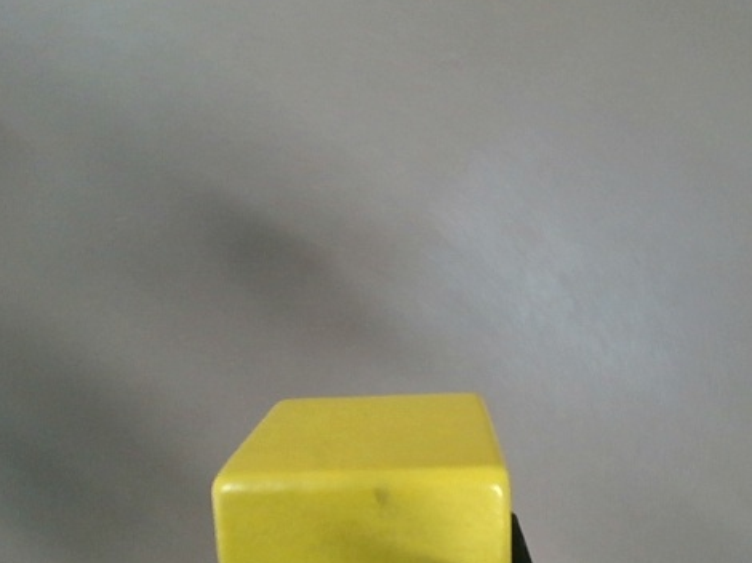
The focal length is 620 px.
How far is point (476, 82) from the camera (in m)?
0.375
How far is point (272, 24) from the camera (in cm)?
37.1
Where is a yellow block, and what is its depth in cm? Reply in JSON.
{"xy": [364, 507], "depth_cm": 11.0}
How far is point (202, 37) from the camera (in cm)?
37.2
